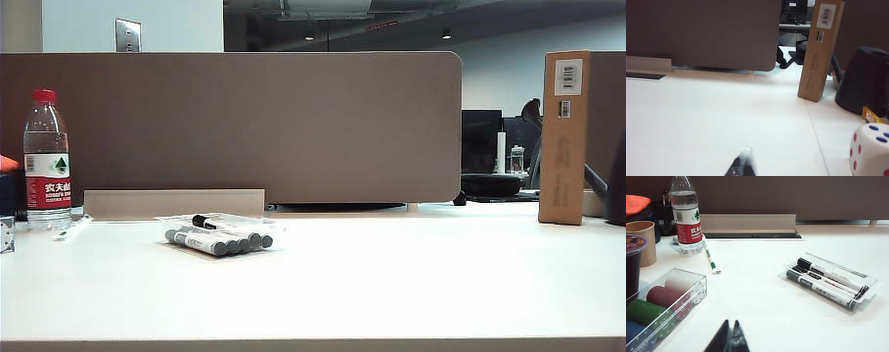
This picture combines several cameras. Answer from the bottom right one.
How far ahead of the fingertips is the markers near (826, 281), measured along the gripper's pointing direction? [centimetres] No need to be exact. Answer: Looks like 25 centimetres.
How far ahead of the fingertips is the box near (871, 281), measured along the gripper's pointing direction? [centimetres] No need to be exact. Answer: Looks like 24 centimetres.
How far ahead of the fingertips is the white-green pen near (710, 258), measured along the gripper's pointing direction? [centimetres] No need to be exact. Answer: Looks like 37 centimetres.
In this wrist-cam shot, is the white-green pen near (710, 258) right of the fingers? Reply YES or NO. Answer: NO
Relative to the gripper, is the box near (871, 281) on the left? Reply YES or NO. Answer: NO
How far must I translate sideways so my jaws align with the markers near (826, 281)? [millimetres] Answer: Maybe 157 millimetres to the right.
